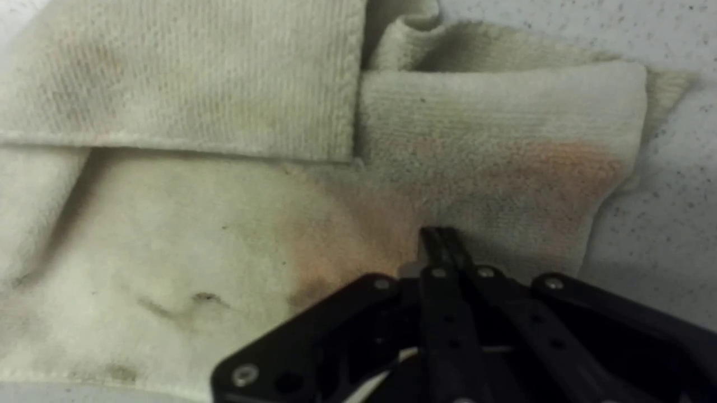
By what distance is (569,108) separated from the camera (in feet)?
0.454

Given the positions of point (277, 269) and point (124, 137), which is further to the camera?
point (277, 269)

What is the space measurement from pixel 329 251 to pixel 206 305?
63 mm

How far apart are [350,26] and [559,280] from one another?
10.3 cm

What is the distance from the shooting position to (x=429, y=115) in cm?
14.2

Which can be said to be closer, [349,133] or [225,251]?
[349,133]

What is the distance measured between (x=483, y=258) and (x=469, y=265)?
1.26 inches

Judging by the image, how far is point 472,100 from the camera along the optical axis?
0.140 meters

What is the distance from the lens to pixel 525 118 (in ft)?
0.458

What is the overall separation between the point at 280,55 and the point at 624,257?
0.148m

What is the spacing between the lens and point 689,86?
0.452 feet

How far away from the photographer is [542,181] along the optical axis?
0.147 meters

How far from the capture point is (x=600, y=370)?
0.078 meters

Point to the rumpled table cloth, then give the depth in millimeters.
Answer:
(184,224), 175 millimeters

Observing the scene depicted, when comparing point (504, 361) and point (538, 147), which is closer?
point (504, 361)

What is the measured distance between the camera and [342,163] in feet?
0.508

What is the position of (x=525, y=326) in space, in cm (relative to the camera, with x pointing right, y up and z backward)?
(3.8, -2.9, -9.5)

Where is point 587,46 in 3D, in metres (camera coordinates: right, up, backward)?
(0.076, 0.053, -0.138)
